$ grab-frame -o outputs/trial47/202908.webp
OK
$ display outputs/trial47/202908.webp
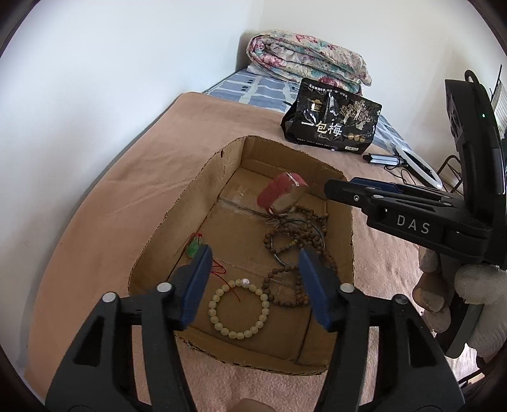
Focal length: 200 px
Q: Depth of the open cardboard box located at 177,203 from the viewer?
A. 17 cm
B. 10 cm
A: A. 17 cm
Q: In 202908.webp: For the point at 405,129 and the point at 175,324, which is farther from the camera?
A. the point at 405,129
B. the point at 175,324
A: A. the point at 405,129
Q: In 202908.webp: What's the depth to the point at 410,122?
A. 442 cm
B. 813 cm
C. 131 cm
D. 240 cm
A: C. 131 cm
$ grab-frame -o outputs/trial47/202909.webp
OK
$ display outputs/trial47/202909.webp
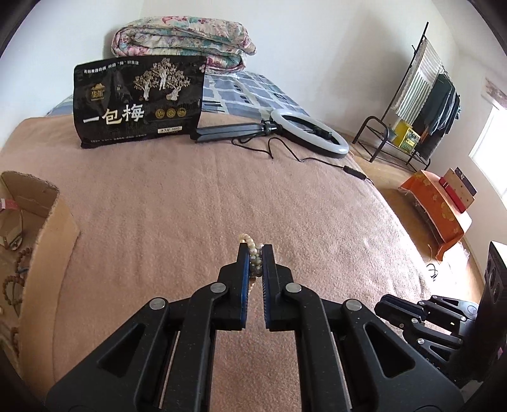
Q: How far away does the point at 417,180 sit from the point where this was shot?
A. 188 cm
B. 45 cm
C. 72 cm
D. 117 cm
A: D. 117 cm
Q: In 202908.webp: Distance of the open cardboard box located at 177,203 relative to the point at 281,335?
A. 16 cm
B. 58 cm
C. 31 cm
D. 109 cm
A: A. 16 cm
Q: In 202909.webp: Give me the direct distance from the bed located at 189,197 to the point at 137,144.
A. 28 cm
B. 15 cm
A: B. 15 cm
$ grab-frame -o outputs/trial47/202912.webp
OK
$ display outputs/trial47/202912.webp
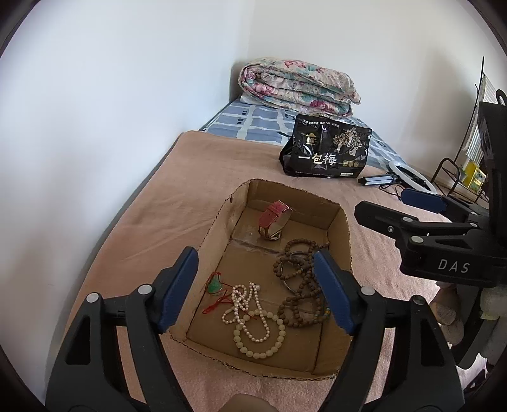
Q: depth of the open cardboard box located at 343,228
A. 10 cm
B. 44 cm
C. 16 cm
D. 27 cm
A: D. 27 cm
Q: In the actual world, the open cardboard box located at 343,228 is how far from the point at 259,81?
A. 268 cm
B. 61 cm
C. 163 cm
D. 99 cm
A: D. 99 cm
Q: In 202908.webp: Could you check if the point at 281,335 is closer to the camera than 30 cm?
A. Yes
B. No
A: A. Yes
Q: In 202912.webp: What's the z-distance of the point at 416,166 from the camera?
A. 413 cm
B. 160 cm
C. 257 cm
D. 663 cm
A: B. 160 cm
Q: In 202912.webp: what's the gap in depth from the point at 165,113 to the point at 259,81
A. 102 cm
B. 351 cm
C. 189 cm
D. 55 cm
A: D. 55 cm
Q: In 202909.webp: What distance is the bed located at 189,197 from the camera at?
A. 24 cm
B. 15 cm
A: A. 24 cm
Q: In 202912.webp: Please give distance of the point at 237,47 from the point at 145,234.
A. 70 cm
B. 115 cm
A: B. 115 cm
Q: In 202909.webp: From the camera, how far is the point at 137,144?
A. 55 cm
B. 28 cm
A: B. 28 cm
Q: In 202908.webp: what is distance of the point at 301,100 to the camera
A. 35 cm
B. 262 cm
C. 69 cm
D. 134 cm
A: A. 35 cm
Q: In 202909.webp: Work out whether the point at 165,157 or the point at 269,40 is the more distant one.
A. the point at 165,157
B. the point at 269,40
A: B. the point at 269,40
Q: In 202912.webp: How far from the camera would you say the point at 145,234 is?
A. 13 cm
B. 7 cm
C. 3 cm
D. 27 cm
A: D. 27 cm
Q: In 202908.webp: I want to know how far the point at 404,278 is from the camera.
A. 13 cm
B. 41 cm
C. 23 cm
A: C. 23 cm
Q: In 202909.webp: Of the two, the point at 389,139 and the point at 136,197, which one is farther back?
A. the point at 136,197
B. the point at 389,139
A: B. the point at 389,139
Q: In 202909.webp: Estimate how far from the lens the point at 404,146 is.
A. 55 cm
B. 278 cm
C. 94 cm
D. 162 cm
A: D. 162 cm
